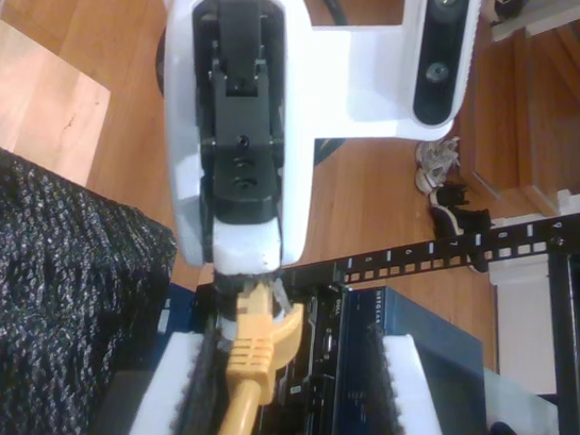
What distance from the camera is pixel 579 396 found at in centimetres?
45.7

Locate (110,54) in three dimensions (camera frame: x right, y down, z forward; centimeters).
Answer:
(-57.3, -51.9, 207.4)

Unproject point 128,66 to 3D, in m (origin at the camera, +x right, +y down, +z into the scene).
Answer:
(-0.528, -0.494, 2.125)

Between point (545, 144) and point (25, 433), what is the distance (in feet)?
13.896

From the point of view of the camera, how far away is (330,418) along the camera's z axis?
571 millimetres

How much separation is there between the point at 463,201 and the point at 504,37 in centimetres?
134.6

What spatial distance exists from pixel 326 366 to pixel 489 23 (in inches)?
174.32

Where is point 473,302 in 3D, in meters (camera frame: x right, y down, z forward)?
(1.127, 0.524, 4.001)

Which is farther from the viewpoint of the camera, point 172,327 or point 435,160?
point 435,160

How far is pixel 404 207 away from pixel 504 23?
191.3 cm

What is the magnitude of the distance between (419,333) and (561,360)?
16.8cm

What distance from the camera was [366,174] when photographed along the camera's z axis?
11.010 ft

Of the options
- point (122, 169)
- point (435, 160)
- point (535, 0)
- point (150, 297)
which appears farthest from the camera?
point (535, 0)

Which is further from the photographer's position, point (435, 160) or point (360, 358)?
point (435, 160)

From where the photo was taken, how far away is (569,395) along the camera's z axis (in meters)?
0.461

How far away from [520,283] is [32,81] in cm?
390.6

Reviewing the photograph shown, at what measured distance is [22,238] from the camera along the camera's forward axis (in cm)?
55.8

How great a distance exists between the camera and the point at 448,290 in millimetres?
3775

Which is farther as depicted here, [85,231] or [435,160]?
[435,160]

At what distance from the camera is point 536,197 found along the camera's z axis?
13.334 feet

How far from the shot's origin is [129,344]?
2.081 ft

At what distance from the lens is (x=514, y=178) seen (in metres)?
4.154

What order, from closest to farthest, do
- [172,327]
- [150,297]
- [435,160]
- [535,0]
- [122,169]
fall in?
1. [150,297]
2. [172,327]
3. [122,169]
4. [435,160]
5. [535,0]
